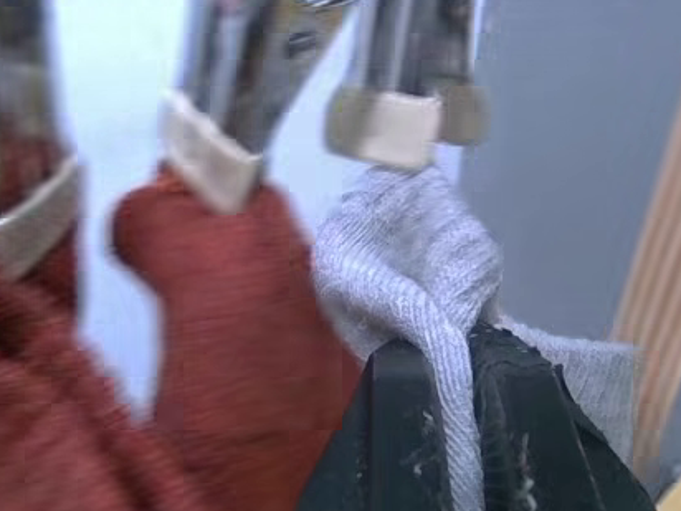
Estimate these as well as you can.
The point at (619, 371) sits 107 mm from the camera.
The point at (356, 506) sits 62 mm from the camera.
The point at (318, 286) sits 104 mm from the camera.
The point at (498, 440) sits 68 mm from the camera.
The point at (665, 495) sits 297 mm from the camera.
